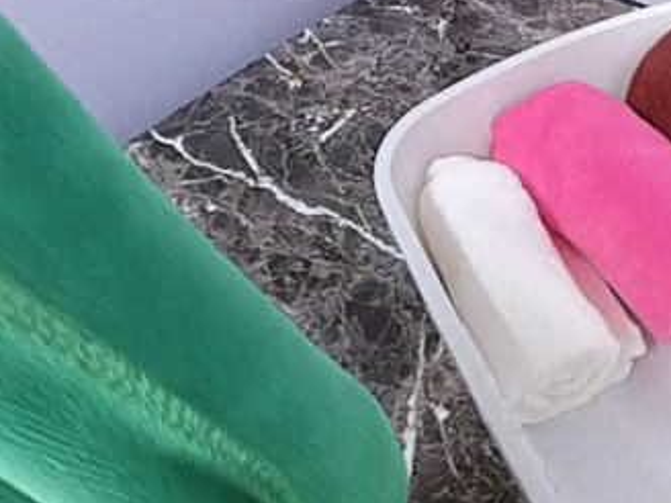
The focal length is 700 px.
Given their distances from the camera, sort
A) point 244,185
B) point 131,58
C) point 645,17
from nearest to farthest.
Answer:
point 645,17 → point 244,185 → point 131,58

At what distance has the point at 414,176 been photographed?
0.35 m

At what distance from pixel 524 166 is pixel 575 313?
0.10 metres

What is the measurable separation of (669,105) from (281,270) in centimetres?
24.3

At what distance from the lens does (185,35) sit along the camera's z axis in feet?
1.91

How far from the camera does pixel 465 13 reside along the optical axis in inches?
21.69

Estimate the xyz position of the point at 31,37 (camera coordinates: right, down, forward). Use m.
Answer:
(-0.239, -0.169, 0.500)

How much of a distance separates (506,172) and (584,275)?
64 millimetres

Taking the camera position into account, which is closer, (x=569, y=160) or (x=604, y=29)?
(x=569, y=160)

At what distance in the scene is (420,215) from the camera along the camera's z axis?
34.6cm

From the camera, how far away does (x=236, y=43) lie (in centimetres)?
61.7

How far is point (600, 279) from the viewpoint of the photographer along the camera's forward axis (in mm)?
322

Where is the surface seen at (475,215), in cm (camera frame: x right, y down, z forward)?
(6.6, -1.7, 32.7)

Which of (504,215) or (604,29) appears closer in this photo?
(504,215)

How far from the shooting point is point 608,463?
28.9 cm

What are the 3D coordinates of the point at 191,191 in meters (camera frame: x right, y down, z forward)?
(-0.102, -0.043, 0.487)

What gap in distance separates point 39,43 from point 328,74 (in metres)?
0.23

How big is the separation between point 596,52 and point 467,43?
0.17m

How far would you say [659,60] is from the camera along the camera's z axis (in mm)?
361

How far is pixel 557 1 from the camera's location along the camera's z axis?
531 millimetres

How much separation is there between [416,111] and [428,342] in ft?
0.39

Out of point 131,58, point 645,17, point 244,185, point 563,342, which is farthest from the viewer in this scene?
point 131,58

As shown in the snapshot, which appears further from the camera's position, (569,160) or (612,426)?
(569,160)
